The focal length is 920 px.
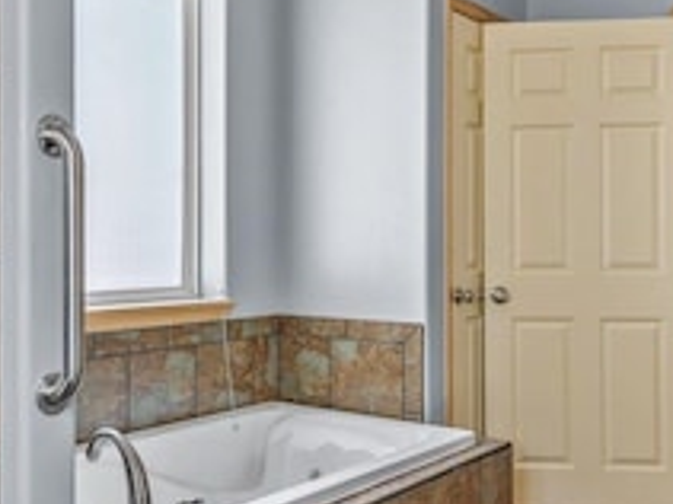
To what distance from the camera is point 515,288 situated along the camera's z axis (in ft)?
12.0

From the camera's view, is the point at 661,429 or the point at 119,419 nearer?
the point at 119,419

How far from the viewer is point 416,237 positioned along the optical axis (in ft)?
10.9

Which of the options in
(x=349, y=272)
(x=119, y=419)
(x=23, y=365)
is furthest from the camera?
(x=349, y=272)

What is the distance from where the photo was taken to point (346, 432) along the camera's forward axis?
3224 millimetres

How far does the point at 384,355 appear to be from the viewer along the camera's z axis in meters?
3.37

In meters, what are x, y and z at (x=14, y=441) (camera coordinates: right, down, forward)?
(-0.55, 0.32, 1.53)

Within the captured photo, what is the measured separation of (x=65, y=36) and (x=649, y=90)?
8.58 ft

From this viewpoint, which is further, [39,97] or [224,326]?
[224,326]

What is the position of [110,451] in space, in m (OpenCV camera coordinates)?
(-0.66, 0.57, 2.61)

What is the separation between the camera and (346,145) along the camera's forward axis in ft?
11.4

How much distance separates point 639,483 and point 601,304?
2.22ft

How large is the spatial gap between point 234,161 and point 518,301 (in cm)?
122

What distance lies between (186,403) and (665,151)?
79.1 inches

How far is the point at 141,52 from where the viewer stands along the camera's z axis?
3.11m

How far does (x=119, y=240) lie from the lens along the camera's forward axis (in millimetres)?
3033

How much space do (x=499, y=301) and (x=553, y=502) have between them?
0.79 metres

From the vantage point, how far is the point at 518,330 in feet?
12.0

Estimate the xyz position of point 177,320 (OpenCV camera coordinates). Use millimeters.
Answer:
(-552, 232, 3089)

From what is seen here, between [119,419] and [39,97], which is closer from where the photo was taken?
[39,97]

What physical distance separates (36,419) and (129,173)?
164 cm

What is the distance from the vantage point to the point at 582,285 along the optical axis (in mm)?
3635

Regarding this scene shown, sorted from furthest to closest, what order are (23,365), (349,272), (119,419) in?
(349,272) > (119,419) > (23,365)
